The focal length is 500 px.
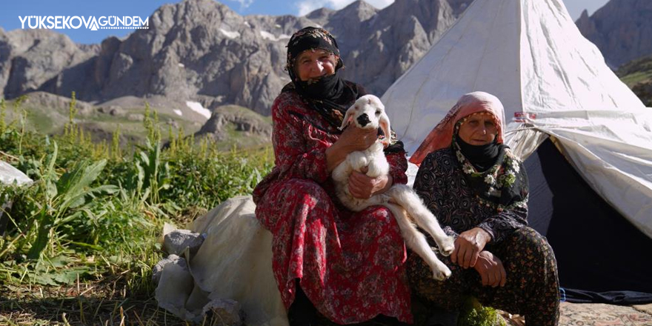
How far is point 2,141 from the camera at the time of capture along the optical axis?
475 centimetres

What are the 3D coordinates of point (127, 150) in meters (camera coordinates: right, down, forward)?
(-2.10, -0.13, 5.34)

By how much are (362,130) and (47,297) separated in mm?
1911

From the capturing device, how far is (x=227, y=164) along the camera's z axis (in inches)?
206

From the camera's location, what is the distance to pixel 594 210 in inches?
150

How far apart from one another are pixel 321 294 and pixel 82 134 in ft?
13.7

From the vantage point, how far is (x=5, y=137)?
4.79 meters

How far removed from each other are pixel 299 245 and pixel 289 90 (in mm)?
941

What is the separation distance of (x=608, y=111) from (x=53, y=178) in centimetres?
430

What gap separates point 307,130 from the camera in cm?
260

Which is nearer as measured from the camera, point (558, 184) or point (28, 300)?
point (28, 300)

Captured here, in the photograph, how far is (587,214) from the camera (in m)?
3.80

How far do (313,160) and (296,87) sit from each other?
50cm

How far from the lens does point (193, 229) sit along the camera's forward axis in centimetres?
375

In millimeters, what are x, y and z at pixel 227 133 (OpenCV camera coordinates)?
(-15317, -4566, 78500)

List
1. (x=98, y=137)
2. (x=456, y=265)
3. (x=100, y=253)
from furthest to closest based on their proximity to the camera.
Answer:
(x=98, y=137), (x=100, y=253), (x=456, y=265)

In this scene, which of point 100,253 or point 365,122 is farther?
point 100,253

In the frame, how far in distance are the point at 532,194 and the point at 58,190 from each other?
3416 millimetres

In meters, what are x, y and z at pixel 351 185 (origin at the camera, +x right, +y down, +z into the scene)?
(0.12, 0.11, 2.38)

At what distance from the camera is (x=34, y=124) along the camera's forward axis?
17.1 ft

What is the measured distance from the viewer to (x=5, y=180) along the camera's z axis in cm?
342

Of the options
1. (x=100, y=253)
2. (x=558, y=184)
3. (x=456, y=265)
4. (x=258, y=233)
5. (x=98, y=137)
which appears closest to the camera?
(x=456, y=265)

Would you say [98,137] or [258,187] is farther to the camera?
[98,137]
